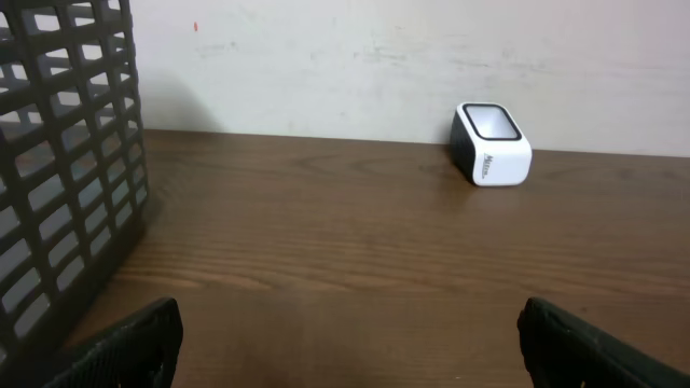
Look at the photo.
The straight-line distance between the gripper tips and the basket at x=72, y=166 is 24.3cm.
